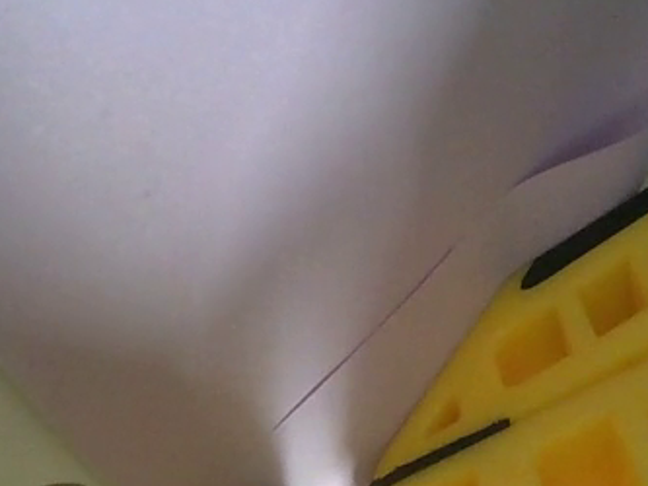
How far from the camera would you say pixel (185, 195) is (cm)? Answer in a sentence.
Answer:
Pixel (185, 195) has a depth from the camera of 7.2 centimeters.
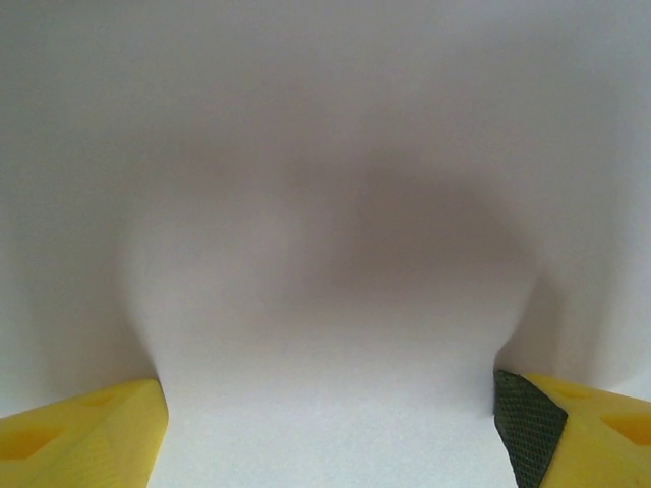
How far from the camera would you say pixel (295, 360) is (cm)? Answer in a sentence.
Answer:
Pixel (295, 360) has a depth from the camera of 8.7 centimeters.
